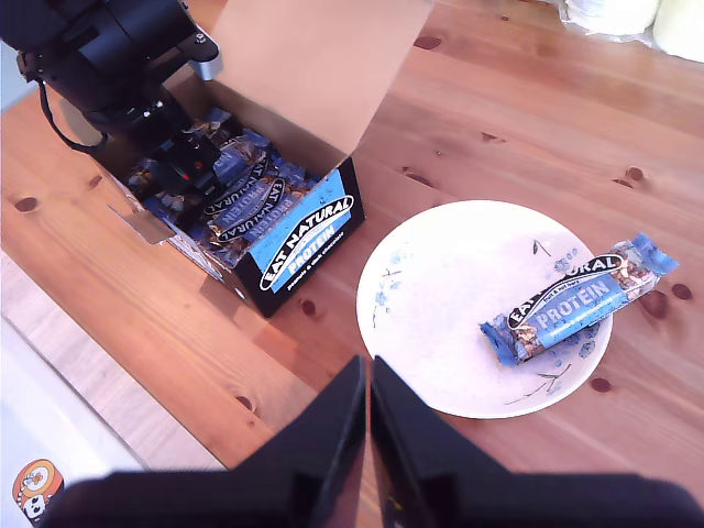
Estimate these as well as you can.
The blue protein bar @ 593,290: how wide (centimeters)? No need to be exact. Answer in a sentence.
The breadth of the blue protein bar @ 593,290 is about 4 cm.
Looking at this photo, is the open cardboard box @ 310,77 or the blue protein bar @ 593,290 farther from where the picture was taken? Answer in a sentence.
Between the open cardboard box @ 310,77 and the blue protein bar @ 593,290, the greater distance from the camera belongs to the open cardboard box.
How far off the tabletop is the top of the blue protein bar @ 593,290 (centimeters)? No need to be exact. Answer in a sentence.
Measured up from the tabletop, the highest point of the blue protein bar @ 593,290 is at 7 cm.
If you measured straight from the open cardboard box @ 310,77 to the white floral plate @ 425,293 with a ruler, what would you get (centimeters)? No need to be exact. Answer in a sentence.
Going straight from the open cardboard box @ 310,77 to the white floral plate @ 425,293 covers 22 cm.
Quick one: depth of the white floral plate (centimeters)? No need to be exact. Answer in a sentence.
The range from the camera to the white floral plate is 43 cm.
